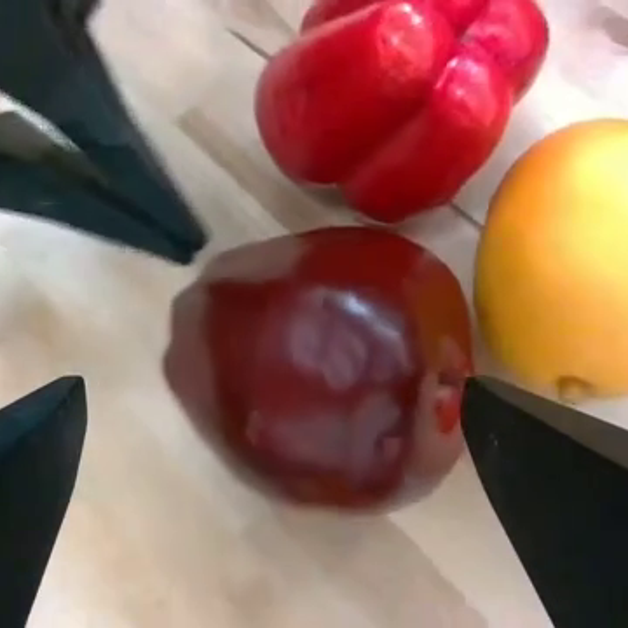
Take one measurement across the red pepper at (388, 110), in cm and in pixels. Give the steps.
Real size ≈ 7.1 cm
Opposite edges: (257, 110), (510, 110)
Size in pixels = 510 - 257 = 253 px
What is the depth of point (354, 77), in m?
0.140
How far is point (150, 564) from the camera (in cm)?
20.0
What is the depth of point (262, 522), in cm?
19.2
